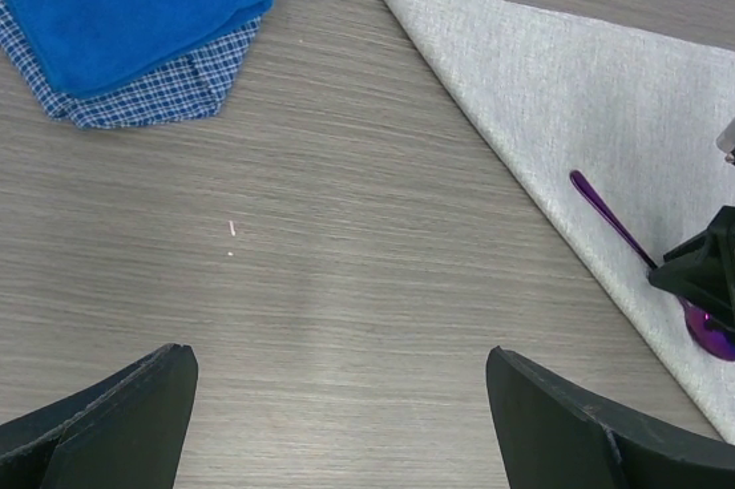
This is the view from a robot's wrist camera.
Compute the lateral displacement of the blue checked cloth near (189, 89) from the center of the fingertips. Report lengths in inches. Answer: About 4.1 inches to the left, I think.
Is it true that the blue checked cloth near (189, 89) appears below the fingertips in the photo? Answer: No.
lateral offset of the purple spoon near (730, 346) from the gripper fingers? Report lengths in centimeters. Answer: About 31.4 centimeters to the right.
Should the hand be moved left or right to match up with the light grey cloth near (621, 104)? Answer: Hmm, right.
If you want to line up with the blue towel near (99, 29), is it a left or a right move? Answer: I'm going with left.
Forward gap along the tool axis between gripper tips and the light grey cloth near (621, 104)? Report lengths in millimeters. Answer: Roughly 314 millimeters.
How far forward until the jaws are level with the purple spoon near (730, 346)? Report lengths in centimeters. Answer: Roughly 15.2 centimeters ahead of the tips.
